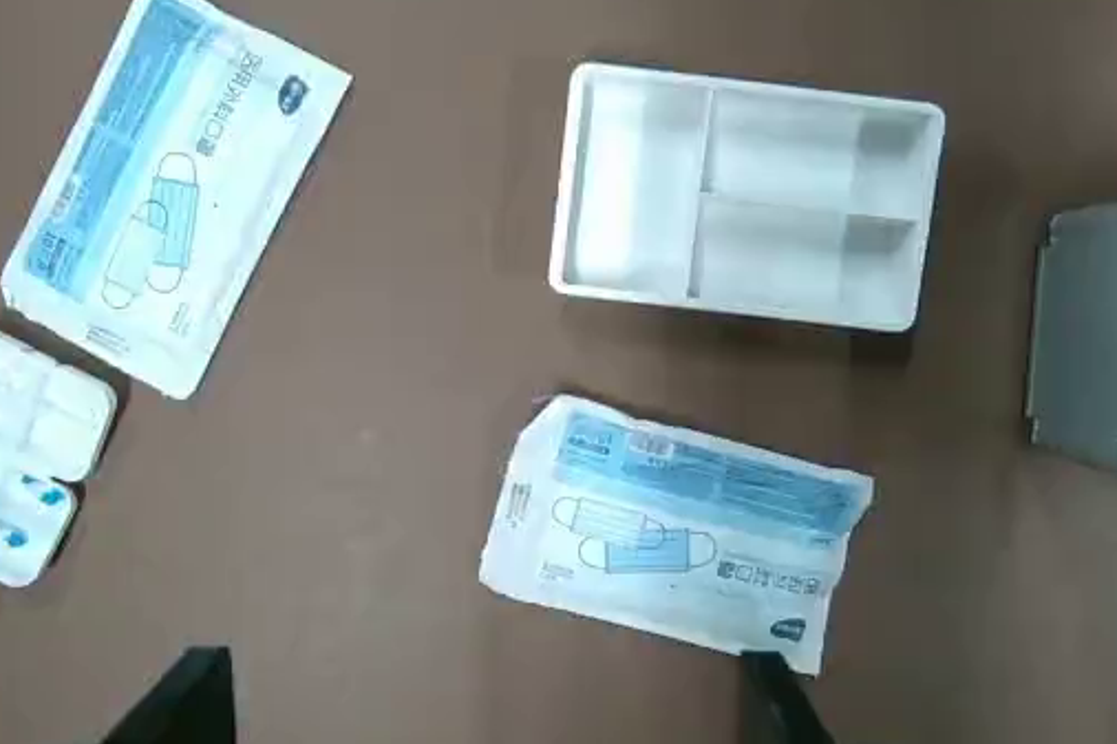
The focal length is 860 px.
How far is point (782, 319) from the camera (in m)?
0.578
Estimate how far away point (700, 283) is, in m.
0.571
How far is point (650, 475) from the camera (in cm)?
57.4
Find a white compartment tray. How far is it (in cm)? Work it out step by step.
Location: (716, 195)
Endpoints: (562, 176), (928, 219)
Size in pixels = √((928 − 562)² + (219 − 176)²) = 369 px
Physical size ≈ 23.6 cm
Depth = focal length × physical size / size in pixels = 860 × 23.6 / 369 = 55.0 cm
